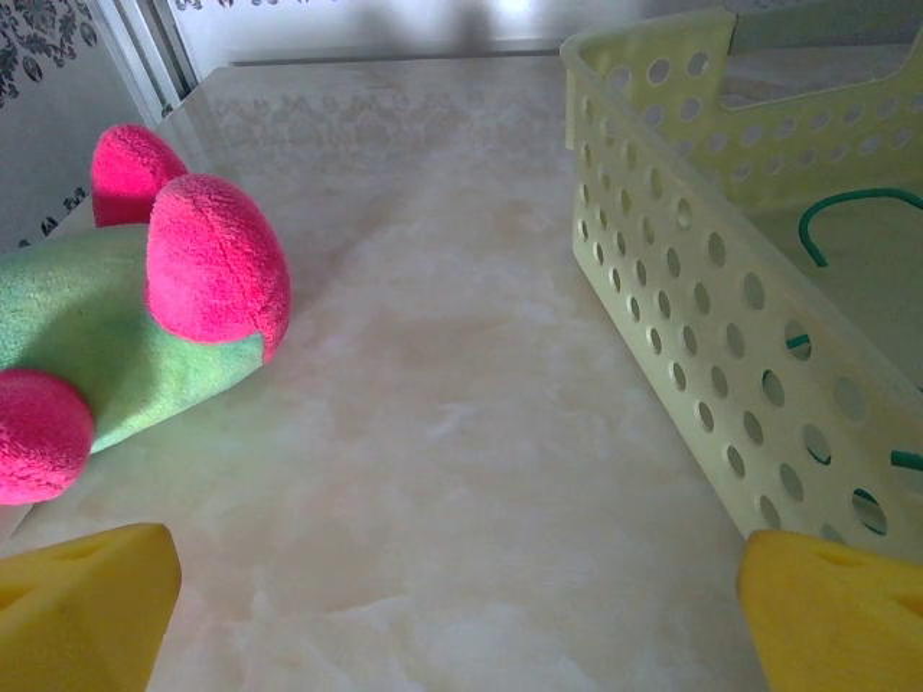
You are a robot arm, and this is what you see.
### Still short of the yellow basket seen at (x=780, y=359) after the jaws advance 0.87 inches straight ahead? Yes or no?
Yes.

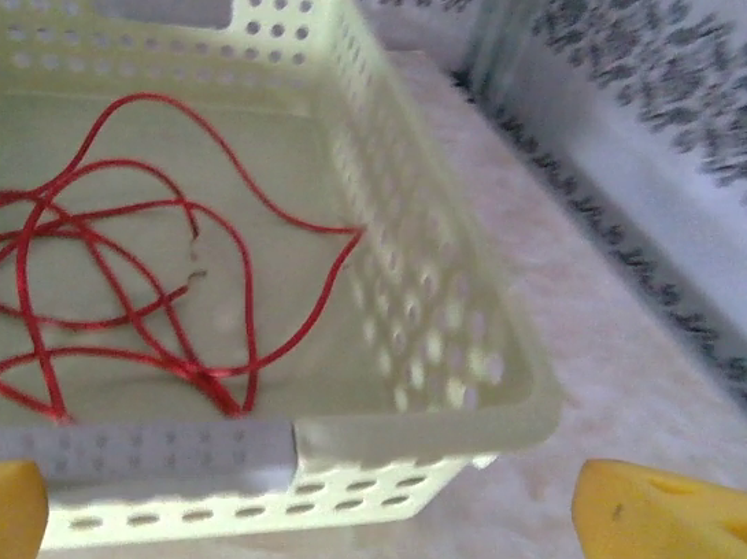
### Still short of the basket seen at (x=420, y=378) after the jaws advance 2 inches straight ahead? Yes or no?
Yes.

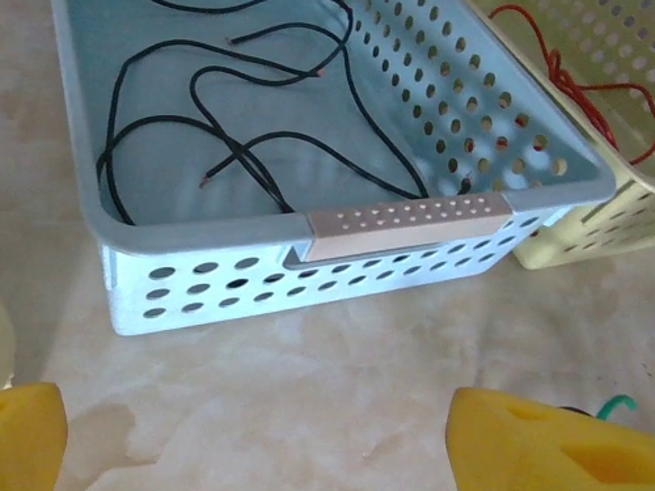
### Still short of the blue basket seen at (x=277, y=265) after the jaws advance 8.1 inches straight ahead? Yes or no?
No.

